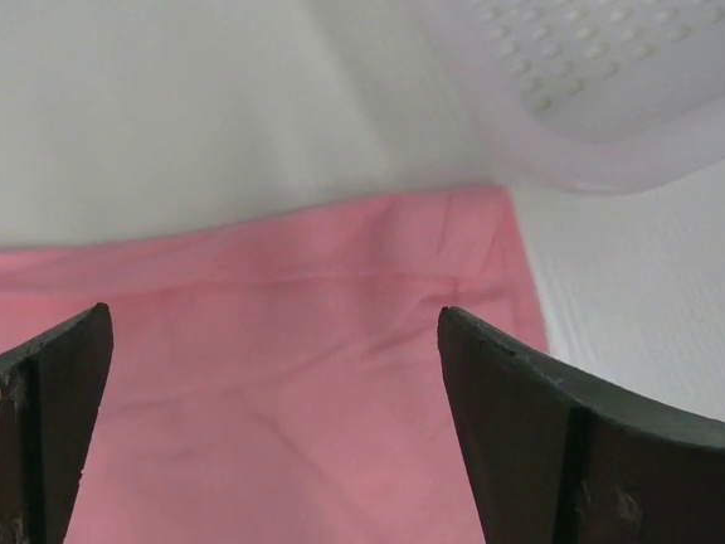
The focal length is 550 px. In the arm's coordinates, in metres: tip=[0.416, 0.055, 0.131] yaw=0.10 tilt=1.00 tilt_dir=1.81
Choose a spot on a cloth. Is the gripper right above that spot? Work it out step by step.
Cloth: at (275, 436)
Going straight down, the gripper lands at: (328, 317)
Error right in the image ≈ -0.026 m
Error up in the image ≈ -0.057 m
Image right, in the arm's axes = (cos(yaw), sin(yaw)) = (cos(0.10), sin(0.10)) = (0.995, 0.100)
Image up, in the arm's axes = (-sin(yaw), cos(yaw)) = (-0.100, 0.995)
Move = error right × image right + error up × image up = -0.026 × (0.995, 0.100) + (-0.057) × (-0.100, 0.995) = (-0.020, -0.059) m
Goal = tip + move = (0.416, 0.055) + (-0.020, -0.059) = (0.396, -0.004) m
Distance to move = √((-0.020)² + (-0.059)²) = 0.062 m
Lined up (within 0.02 m)? 0.062 ≥ 0.02, so no
